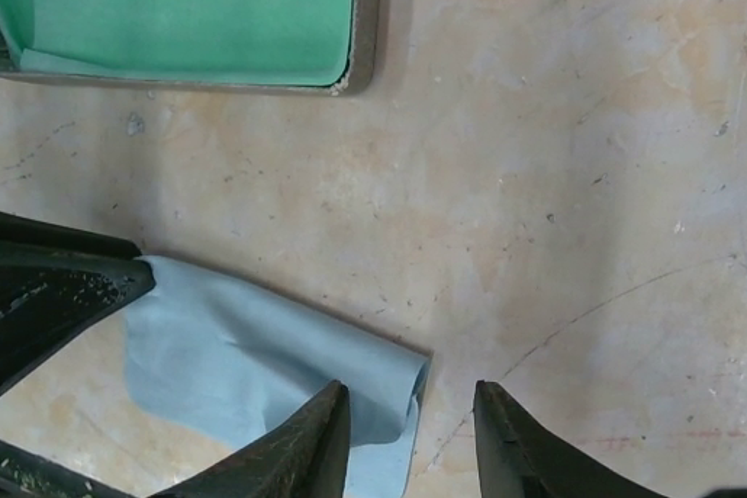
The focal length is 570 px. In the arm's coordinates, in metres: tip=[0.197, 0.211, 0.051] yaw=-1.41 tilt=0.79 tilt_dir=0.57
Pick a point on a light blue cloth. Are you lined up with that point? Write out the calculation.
Light blue cloth: pixel (228, 356)
Spot straight below the gripper: (463, 356)
Offset right in the picture ≈ -0.094 m
Offset up in the picture ≈ -0.008 m
Picture right, in the arm's axes = (cos(yaw), sin(yaw)) = (cos(-1.41), sin(-1.41)) = (0.160, -0.987)
Picture up, in the arm's axes = (-sin(yaw), cos(yaw)) = (0.987, 0.160)
Move = offset right × picture right + offset up × picture up = -0.094 × (0.160, -0.987) + (-0.008) × (0.987, 0.160) = (-0.023, 0.091) m
Target = tip + move = (0.197, 0.211) + (-0.023, 0.091) = (0.174, 0.302) m
Length of the move = √((-0.023)² + 0.091²) = 0.094 m
Lined up (within 0.02 m)? 0.094 ≥ 0.02, so no
